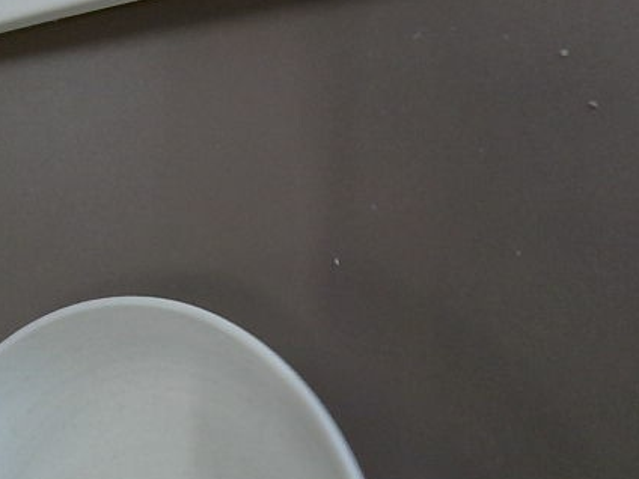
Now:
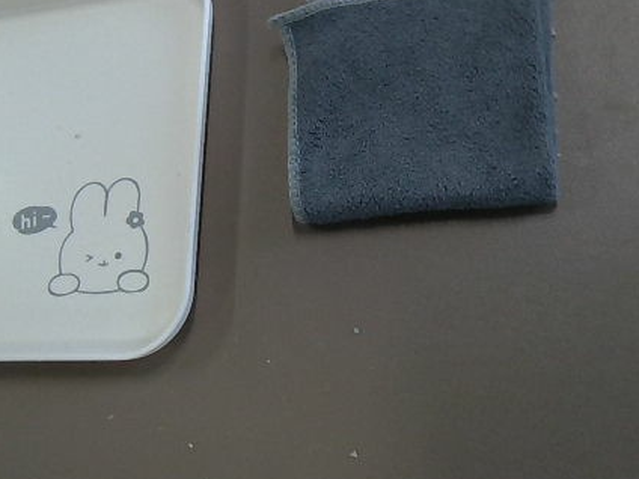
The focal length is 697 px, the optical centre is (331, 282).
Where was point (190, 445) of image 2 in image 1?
[566, 53]
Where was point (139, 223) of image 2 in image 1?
out of view
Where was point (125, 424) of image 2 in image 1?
[444, 41]
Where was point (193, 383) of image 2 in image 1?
out of view
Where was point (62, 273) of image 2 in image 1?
out of view
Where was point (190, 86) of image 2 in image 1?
out of view
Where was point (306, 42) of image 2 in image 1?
out of view
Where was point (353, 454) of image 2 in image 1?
out of view
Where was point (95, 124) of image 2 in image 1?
out of view
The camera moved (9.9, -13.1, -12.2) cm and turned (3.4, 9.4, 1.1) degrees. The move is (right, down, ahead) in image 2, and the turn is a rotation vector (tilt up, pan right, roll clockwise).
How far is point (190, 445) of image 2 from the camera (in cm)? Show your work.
In image 1: (566, 53)
Lens distortion: small
With the camera's turn undone = (566, 53) rotated by (-3.4, -9.4, -1.1) degrees = (438, 103)
Shift in y = 103 − 445 = -342 px
Pixels from centre = 103 − 282 = -179 px
Depth = (focal length × move down − pixels from centre × move ahead) / shift = (697 × (-13.1) − (-179) × (-12.2)) / (-342) = (-9130.7 − 2183.8) / (-342) = -11314.5 / (-342) = 33.1 cm
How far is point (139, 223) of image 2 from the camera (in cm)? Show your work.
In image 1: out of view, so can't triangulate
Depth ≈ 36.5 cm
